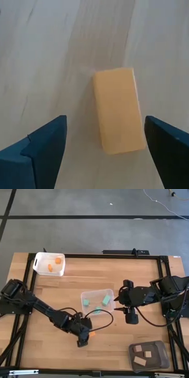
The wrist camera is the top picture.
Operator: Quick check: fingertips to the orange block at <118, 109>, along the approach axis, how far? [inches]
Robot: Roughly 0.9 in ahead of the tips.
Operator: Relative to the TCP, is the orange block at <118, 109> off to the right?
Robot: Yep
